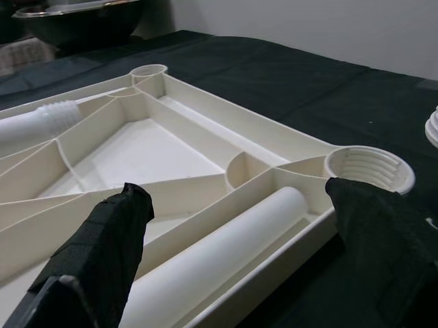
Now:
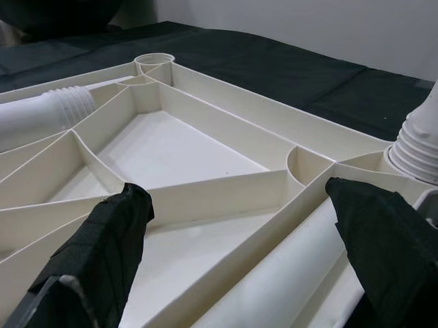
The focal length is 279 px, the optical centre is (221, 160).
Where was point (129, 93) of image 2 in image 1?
[117, 104]
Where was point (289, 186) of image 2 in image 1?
[226, 189]
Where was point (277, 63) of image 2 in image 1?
[275, 67]
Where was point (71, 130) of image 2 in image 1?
[55, 140]
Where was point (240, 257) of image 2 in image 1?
[156, 253]
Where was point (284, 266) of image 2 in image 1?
[188, 263]
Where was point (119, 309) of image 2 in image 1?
on the gripper
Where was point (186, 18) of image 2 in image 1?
[199, 26]
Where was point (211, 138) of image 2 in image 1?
[184, 144]
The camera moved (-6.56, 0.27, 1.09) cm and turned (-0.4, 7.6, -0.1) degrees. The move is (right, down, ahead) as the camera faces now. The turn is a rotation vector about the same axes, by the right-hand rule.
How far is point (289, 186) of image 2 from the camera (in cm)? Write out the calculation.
Match in image 1: (226, 189)
Lens distortion: small
With the camera's turn undone = (226, 189) rotated by (0.4, -7.6, 0.1) degrees = (189, 187)
Shift in x = 189 - 289 = -100 px
Pixels from centre = 189 - 221 = -32 px
Depth = (focal length * move right - pixels from centre * move ahead) / shift = (279 * (-6.56) - (-32) * 1.09) / (-100) = (-1830.24 - (-34.88)) / (-100) = -1795.36 / (-100) = 18.0 cm
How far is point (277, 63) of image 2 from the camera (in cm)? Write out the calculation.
Match in image 1: (275, 67)
Lens distortion: small
With the camera's turn undone = (275, 67) rotated by (0.4, -7.6, 0.1) degrees = (238, 66)
Shift in x = 238 - 277 = -39 px
Pixels from centre = 238 - 221 = 17 px
Depth = (focal length * move right - pixels from centre * move ahead) / shift = (279 * (-6.56) - 17 * 1.09) / (-39) = (-1830.24 - 18.53) / (-39) = -1848.77 / (-39) = 47.4 cm
